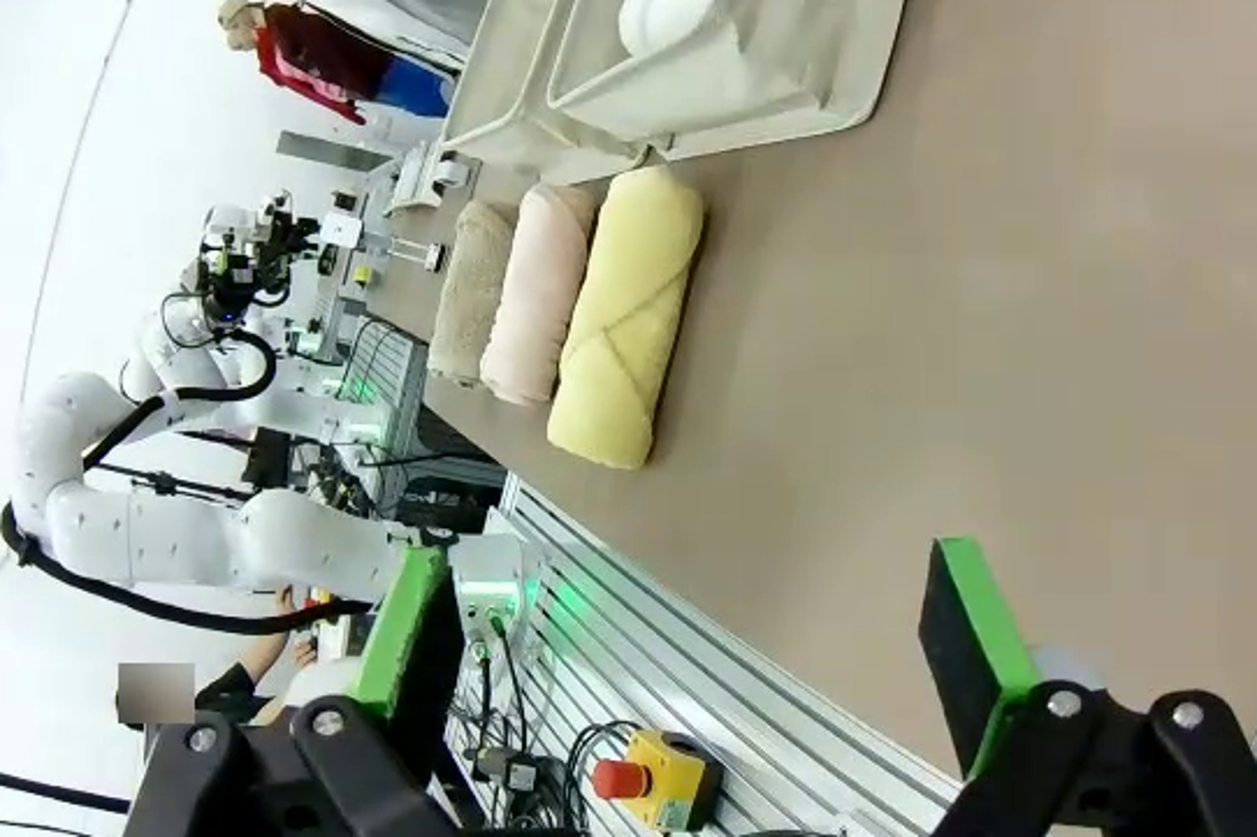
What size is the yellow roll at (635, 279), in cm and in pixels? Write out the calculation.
Physical size ~ 22.0 cm
Opposite edges: (591, 463), (663, 167)
Apparent size = sqrt((663 - 591)**2 + (463 - 167)**2) = 305 px
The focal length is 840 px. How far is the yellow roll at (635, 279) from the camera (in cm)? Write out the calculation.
Distance from the camera = focal length * physical size / apparent size = 840 * 22.0 / 305 = 60.6 cm
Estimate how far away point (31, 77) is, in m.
3.555
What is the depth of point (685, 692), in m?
0.767
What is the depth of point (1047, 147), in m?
0.391
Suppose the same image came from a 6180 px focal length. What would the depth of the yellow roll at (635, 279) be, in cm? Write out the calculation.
Distance from the camera = focal length * physical size / apparent size = 6180 * 22.0 / 305 = 445.8 cm
